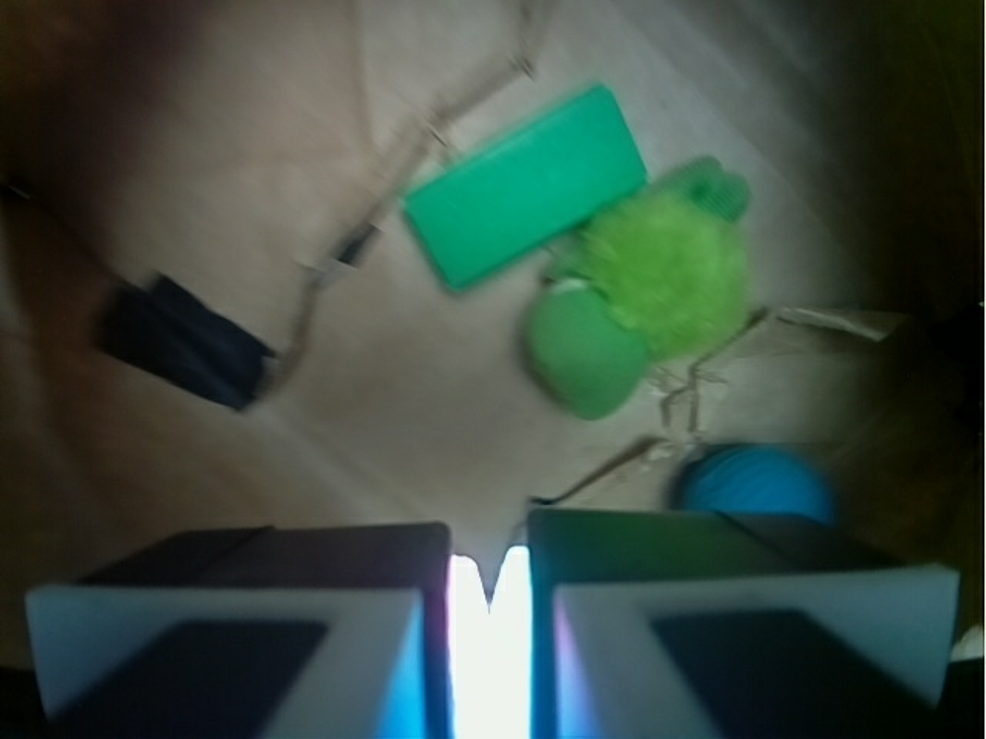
### Along its longest axis, how long is the flat green block located at (x=524, y=185) (centimetres)?
approximately 6.2 cm

### Which one's further back, the fuzzy yellow-green plush toy located at (x=667, y=273) or the blue ball located at (x=755, y=482)?
the blue ball

### Would the flat green block located at (x=524, y=185) make it through a 6 cm-wide passage? Answer yes or no.
yes

### What is the Euclidean distance between the blue ball located at (x=755, y=482) and the flat green block located at (x=524, y=185) (centimetres)?
approximately 10.6 cm

